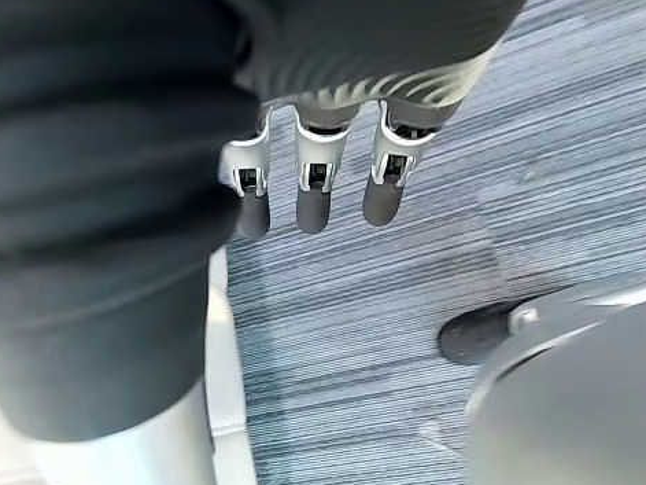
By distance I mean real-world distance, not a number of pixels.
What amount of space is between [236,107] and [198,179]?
0.038 feet

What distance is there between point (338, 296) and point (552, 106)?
1.291 feet

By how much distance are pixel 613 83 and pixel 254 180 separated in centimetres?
63.1

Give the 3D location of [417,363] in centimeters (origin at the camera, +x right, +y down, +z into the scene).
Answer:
(12.9, 16.5, 56.7)

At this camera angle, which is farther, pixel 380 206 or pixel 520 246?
pixel 520 246

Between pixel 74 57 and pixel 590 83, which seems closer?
pixel 74 57

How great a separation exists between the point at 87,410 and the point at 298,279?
583 mm

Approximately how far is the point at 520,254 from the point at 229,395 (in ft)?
1.394

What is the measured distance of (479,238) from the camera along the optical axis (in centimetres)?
58.7

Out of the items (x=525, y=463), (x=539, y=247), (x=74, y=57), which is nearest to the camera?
(x=74, y=57)

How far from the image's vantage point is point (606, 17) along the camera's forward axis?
24.42 inches

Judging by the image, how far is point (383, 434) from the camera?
55.6cm

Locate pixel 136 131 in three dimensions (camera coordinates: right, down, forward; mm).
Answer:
(-22, -13, 49)

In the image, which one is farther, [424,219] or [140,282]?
[424,219]

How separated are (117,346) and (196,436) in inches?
1.10

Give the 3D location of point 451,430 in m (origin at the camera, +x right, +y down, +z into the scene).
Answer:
(0.166, 0.244, 0.538)

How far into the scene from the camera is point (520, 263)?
1.858ft

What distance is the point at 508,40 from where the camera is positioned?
0.647 m

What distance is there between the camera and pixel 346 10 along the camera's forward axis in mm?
66

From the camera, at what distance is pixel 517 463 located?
0.156 metres

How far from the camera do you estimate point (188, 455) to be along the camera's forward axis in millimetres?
72

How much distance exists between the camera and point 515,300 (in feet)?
1.826

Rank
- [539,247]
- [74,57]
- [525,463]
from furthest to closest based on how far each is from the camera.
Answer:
[539,247], [525,463], [74,57]
